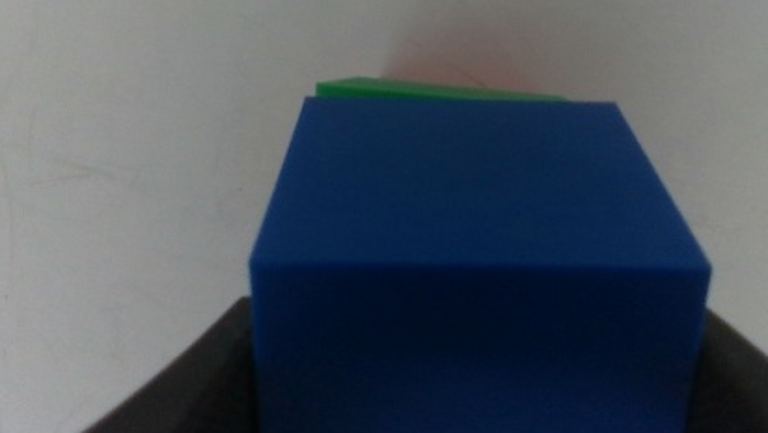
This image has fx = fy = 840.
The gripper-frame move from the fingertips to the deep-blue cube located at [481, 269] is 0.0 in to the right, 0.9 in up and 0.5 in back.
